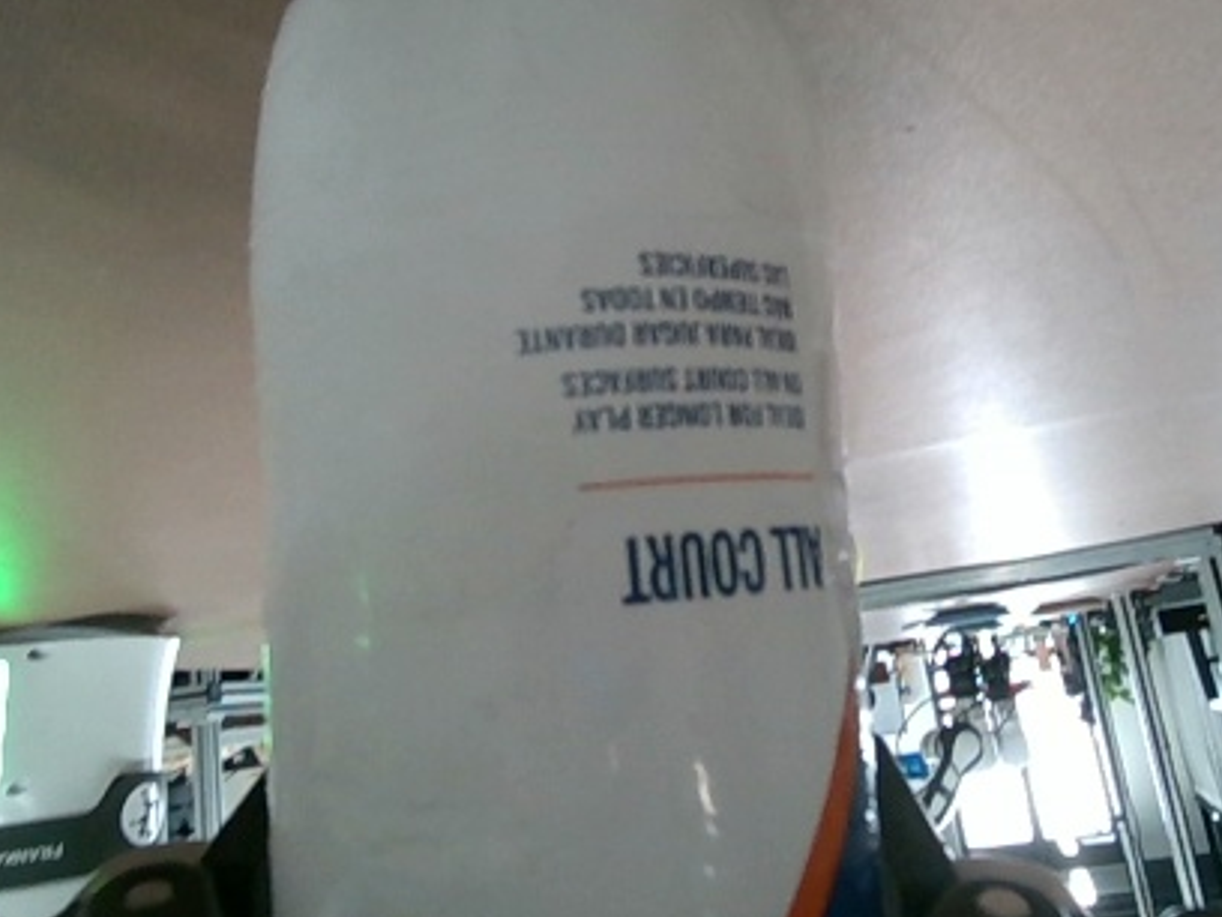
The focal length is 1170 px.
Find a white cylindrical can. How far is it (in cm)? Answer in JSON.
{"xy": [567, 789], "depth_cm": 10.3}
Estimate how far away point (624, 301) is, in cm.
11.0
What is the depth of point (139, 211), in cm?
21.0
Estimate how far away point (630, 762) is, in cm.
10.4
